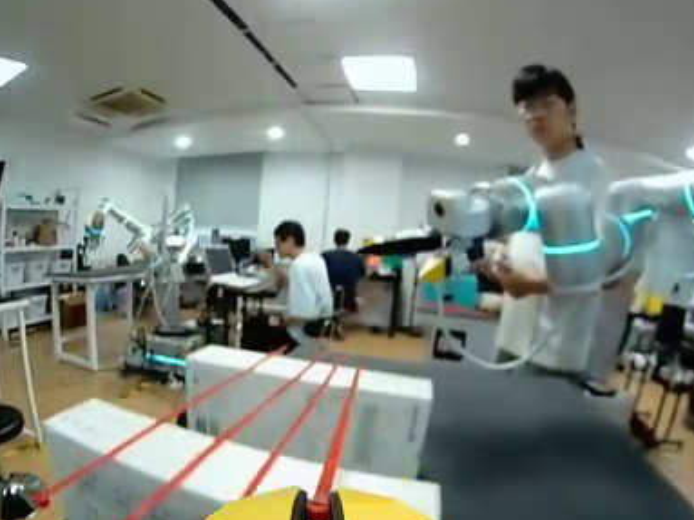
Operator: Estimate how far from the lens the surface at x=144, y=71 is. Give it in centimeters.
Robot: It's about 289.4 cm away.
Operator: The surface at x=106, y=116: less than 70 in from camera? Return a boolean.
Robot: false
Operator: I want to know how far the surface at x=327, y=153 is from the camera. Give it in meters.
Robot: Roughly 5.487 m from the viewpoint.
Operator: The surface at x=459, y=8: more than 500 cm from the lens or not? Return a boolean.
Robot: false
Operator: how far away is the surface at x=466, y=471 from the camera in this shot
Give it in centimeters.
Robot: About 39.6 cm.
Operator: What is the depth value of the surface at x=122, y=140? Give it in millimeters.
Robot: About 4514 mm.
